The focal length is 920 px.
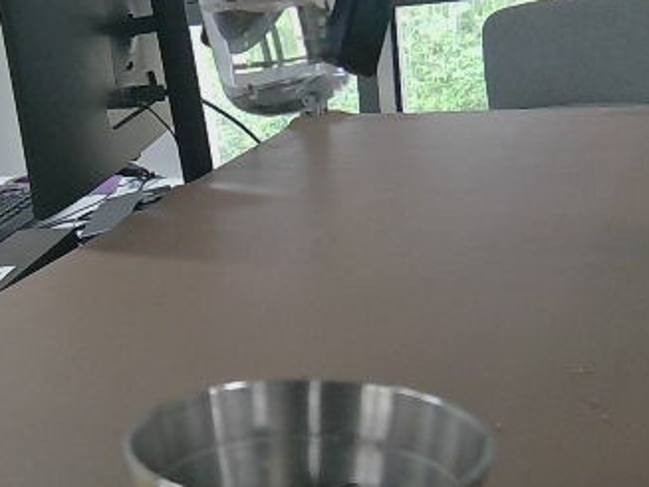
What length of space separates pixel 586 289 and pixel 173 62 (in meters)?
0.610

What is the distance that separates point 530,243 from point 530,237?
17 millimetres

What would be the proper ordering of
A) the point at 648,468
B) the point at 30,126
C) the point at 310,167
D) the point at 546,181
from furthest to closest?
the point at 310,167 → the point at 546,181 → the point at 30,126 → the point at 648,468

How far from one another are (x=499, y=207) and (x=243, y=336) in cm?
33.7

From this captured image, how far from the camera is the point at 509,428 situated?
1.738 ft

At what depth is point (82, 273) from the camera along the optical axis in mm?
847

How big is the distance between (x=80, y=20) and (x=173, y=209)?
0.753 ft

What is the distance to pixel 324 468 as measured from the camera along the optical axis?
14.8cm

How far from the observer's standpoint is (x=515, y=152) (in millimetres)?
1089

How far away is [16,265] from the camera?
999 mm

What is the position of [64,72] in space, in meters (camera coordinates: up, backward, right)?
(0.180, -0.955, -0.273)

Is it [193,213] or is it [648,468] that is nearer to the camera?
[648,468]

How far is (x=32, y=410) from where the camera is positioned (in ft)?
1.965

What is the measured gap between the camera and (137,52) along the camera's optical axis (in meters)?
1.161

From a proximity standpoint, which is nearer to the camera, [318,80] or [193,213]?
[318,80]

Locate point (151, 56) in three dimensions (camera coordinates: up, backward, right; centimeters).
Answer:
(24.8, -121.7, -22.9)

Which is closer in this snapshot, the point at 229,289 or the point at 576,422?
the point at 576,422

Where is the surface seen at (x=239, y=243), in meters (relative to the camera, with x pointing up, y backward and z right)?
(0.000, -0.882, -0.082)

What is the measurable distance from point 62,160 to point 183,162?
0.231 meters

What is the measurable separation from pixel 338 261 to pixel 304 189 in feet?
0.804

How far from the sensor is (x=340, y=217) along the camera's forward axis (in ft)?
3.031

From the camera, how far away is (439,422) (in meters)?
0.143

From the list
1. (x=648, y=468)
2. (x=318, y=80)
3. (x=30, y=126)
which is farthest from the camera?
(x=30, y=126)
